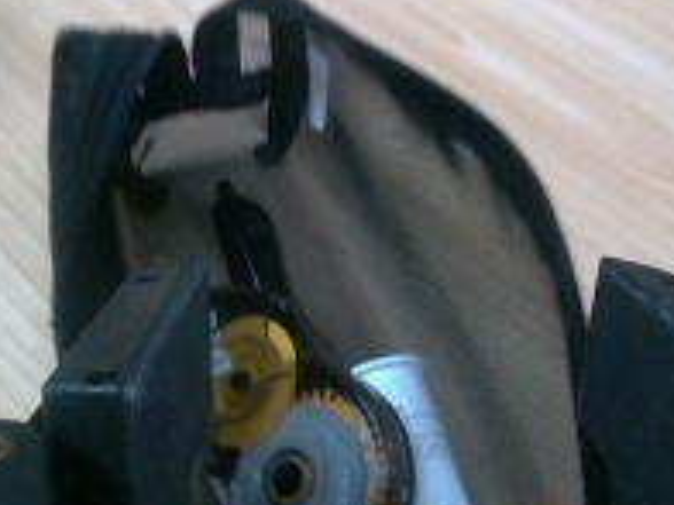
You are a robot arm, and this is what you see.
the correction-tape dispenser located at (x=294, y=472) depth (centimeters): 15.1
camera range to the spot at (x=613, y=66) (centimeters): 28.3
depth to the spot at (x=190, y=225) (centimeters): 22.1
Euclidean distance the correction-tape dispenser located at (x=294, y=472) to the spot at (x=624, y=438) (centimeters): 7.9
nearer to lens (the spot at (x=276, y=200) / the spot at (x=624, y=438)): spot at (x=624, y=438)
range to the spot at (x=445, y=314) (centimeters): 19.9
